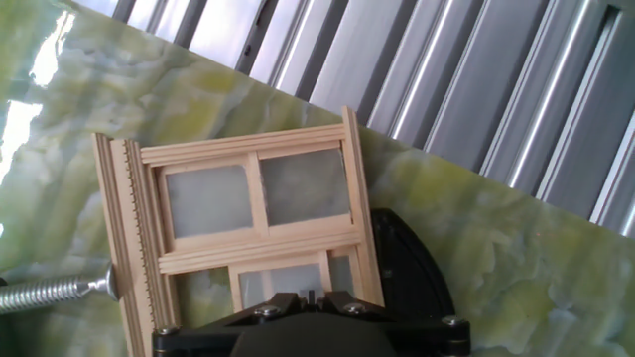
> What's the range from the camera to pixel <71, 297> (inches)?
9.9 inches.
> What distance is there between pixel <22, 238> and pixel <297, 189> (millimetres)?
168 millimetres.
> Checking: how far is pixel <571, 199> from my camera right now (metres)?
0.283 metres.
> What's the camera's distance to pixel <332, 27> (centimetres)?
27.6 centimetres.
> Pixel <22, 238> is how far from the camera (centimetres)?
27.1 centimetres.
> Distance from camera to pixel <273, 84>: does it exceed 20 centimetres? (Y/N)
Y.
